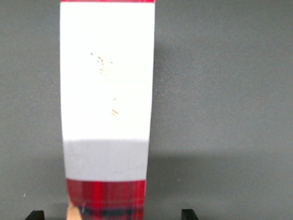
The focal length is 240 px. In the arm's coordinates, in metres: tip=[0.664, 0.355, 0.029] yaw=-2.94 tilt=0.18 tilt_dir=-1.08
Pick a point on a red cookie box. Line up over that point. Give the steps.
Red cookie box: at (107, 108)
Where the gripper would land: (111, 210)
Error right in the image ~ 0.008 m
Error up in the image ~ 0.063 m
Image right, in the arm's axes = (cos(yaw), sin(yaw)) = (cos(-2.94), sin(-2.94)) = (-0.980, -0.200)
Image up, in the arm's axes = (-sin(yaw), cos(yaw)) = (0.200, -0.980)
Move = error right * image right + error up * image up = 0.008 * (-0.980, -0.200) + 0.063 * (0.200, -0.980) = (0.005, -0.063) m
New position = tip + move = (0.664, 0.355) + (0.005, -0.063) = (0.669, 0.292) m
Distance to move = sqrt(0.005**2 + (-0.063)**2) = 0.063 m
Lined up already (within 0.02 m)? 0.063 >= 0.02, so no
